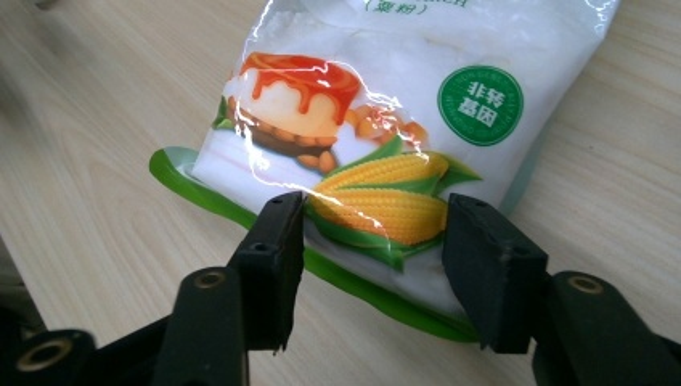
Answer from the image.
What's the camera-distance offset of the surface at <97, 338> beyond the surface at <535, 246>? My estimate is 0.098 metres.
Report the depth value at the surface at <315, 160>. Approximately 0.109 metres.
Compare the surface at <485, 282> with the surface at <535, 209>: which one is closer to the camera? Looks like the surface at <485, 282>.
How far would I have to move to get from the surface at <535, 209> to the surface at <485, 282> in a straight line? Around 0.069 metres.
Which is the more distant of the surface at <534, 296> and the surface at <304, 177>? The surface at <304, 177>.
